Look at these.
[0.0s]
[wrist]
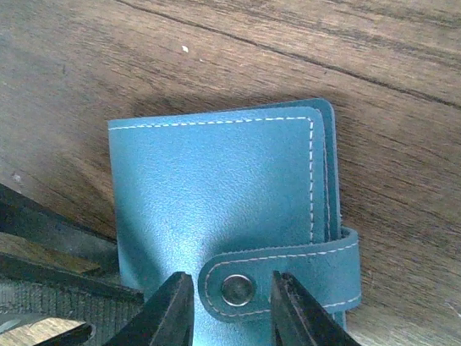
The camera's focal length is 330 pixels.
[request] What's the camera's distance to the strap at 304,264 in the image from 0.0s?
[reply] 0.095 m
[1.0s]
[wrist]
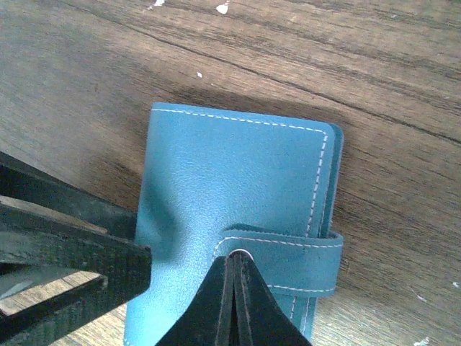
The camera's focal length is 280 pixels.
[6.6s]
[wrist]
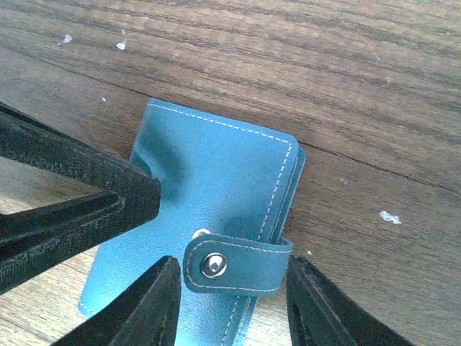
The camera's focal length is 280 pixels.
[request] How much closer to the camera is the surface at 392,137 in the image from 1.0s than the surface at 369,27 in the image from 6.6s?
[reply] 0.027 m
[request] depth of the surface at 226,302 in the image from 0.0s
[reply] 0.097 m
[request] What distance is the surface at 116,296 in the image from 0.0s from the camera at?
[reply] 0.096 m
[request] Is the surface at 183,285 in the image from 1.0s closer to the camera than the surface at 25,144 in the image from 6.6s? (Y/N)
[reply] N
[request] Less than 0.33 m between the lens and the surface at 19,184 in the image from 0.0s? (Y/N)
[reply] Y
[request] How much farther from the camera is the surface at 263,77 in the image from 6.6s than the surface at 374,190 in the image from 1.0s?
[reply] 0.030 m
